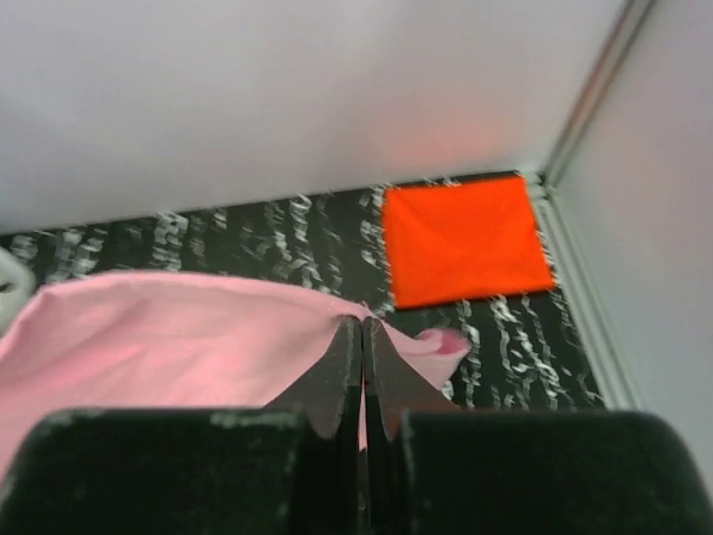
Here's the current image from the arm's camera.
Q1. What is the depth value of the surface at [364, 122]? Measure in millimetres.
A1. 662

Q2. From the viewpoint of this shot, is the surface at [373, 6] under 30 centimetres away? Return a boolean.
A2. false

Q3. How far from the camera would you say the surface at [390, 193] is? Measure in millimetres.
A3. 760

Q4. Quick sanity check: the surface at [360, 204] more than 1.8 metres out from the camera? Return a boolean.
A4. false

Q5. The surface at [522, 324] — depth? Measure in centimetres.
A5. 66.8

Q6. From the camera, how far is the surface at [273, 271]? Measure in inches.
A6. 28.6

